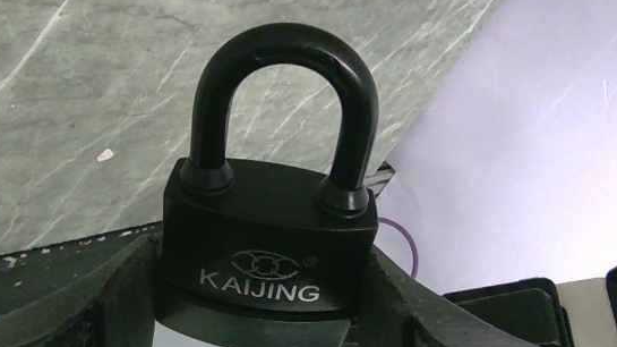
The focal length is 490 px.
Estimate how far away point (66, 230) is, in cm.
31.3
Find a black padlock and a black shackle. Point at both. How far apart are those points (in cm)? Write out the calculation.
Black padlock: pixel (267, 221), depth ≈ 11.8 cm
Black shackle: pixel (305, 45), depth ≈ 10.2 cm
Gap across the image ≈ 3.9 cm
Depth gap = 11.8 − 10.2 = 1.6 cm
Distance = √(gap across the image² + depth gap²) = √(3.9² + 1.6²) = 4.2 cm
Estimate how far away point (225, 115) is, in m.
0.113
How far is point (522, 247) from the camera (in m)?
0.603
